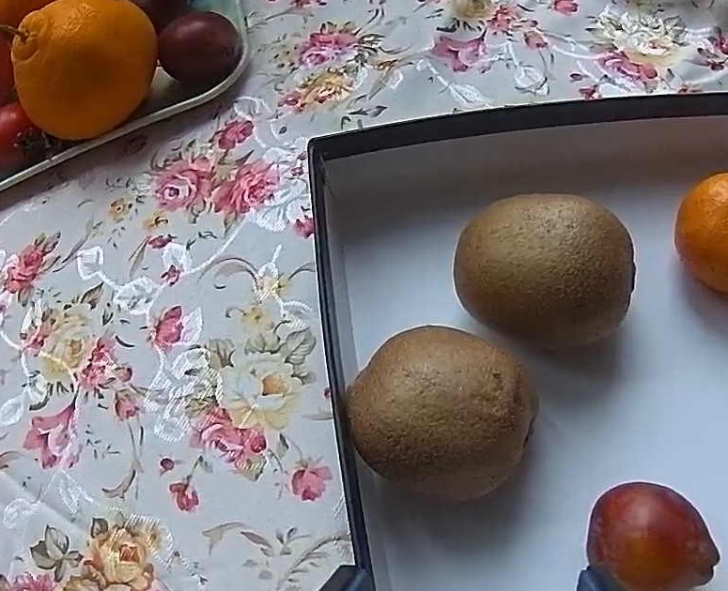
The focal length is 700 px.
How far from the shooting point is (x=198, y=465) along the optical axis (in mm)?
234

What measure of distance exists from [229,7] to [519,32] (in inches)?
5.73

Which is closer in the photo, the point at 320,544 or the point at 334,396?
the point at 334,396

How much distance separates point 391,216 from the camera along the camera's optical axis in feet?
0.860

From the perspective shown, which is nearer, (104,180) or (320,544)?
(320,544)

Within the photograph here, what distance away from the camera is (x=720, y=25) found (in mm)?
288

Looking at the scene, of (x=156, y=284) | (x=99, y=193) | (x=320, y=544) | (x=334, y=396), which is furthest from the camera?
(x=99, y=193)

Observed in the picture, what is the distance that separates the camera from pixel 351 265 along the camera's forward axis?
256mm

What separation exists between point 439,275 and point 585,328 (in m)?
0.064

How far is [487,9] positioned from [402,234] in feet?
0.443

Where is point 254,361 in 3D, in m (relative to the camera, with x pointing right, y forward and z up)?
(-0.039, 0.248, -0.023)

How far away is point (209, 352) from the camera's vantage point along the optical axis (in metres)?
0.252

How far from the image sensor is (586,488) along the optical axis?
20.9 centimetres

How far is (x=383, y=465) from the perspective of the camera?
7.35 inches

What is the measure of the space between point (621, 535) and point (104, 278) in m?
0.217

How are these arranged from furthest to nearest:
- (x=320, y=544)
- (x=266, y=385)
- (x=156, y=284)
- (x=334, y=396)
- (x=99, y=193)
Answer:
(x=99, y=193), (x=156, y=284), (x=266, y=385), (x=320, y=544), (x=334, y=396)

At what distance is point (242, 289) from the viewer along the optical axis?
0.262 metres

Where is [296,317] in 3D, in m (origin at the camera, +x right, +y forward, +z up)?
(-0.024, 0.253, -0.008)

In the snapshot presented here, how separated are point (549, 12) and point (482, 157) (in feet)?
0.367

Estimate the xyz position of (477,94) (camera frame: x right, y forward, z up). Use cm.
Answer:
(4.6, 28.8, 8.7)

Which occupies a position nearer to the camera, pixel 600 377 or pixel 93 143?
pixel 600 377

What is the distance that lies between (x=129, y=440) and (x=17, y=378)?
64 millimetres

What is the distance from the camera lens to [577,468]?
21.2 centimetres
